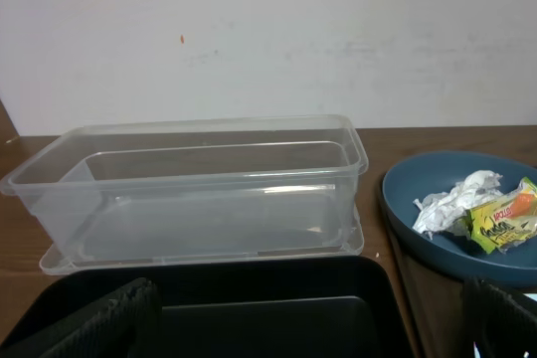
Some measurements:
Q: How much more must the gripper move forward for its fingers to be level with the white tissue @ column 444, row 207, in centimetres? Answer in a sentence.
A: The along-axis distance from the fingertips to the white tissue @ column 444, row 207 works out to 22 centimetres.
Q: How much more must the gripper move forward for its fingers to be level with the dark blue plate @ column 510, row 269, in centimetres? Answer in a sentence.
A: The along-axis distance from the fingertips to the dark blue plate @ column 510, row 269 works out to 12 centimetres.
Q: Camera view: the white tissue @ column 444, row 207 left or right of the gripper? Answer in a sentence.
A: Relative to the gripper, the white tissue @ column 444, row 207 is on the right.
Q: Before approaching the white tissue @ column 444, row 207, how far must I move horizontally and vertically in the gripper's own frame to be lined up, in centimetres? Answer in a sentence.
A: The in-plane displacement from the gripper axis to the white tissue @ column 444, row 207 amounts to 14 centimetres to the right and 10 centimetres down.
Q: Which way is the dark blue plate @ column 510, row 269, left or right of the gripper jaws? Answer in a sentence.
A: To center on the dark blue plate @ column 510, row 269, the arm must translate right.
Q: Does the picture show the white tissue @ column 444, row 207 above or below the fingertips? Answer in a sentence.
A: In the picture, the white tissue @ column 444, row 207 is above the fingertips.
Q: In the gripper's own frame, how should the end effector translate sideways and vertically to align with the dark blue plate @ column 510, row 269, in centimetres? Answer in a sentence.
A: The in-plane displacement from the gripper axis to the dark blue plate @ column 510, row 269 amounts to 16 centimetres to the right and 10 centimetres down.
